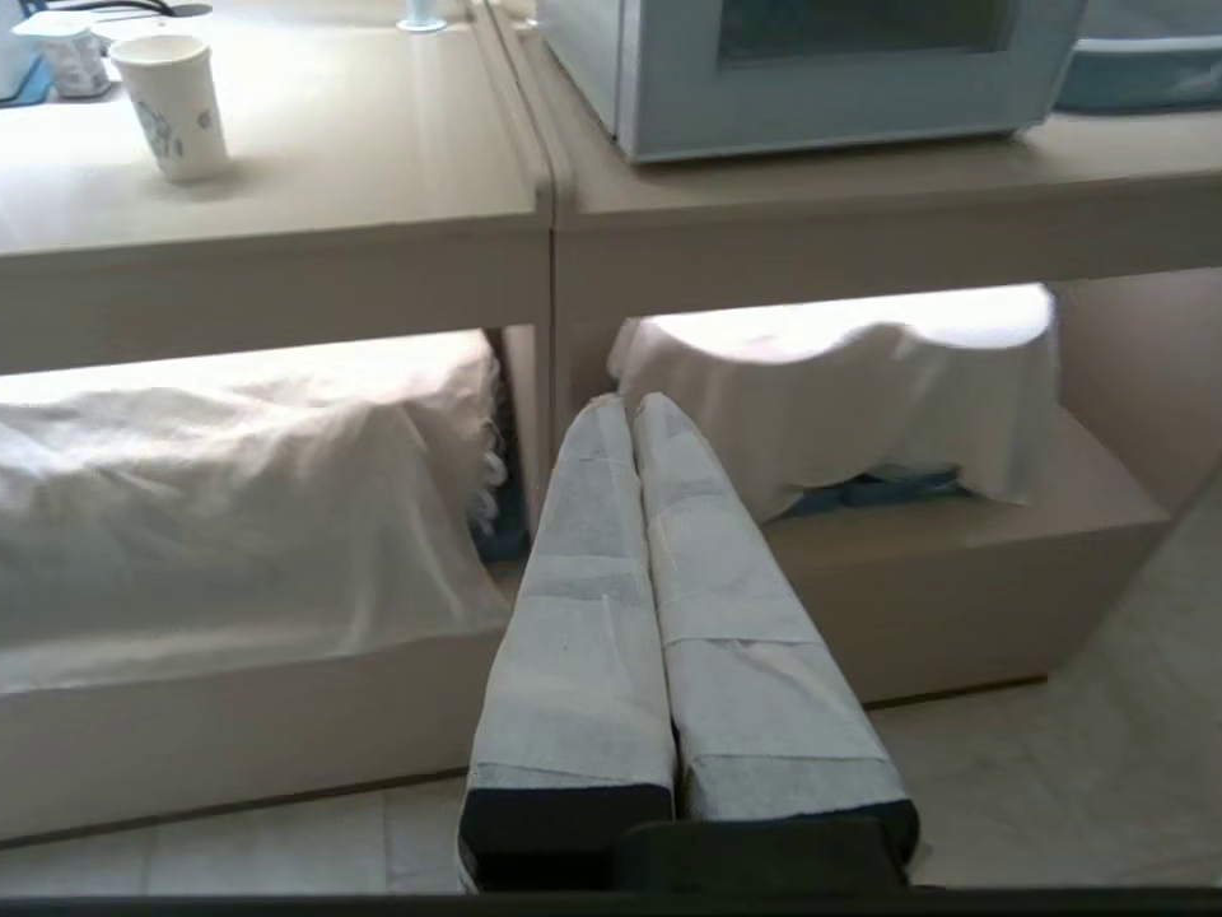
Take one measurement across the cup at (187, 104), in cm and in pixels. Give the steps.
Physical size ≈ 5.8 cm
Edges: (136, 113), (216, 100)
Size in the image = sqrt((216 - 136)^2 + (113 - 100)^2) = 81 px
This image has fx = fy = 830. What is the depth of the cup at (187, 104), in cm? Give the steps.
Distance = focal length * physical size / size in the image = 830 * 5.8 / 81 = 59.4 cm
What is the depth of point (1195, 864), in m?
1.203
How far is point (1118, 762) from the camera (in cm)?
130.7
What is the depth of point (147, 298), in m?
0.618
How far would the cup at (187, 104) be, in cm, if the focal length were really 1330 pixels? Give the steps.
Distance = focal length * physical size / size in the image = 1330 * 5.8 / 81 = 95.2 cm
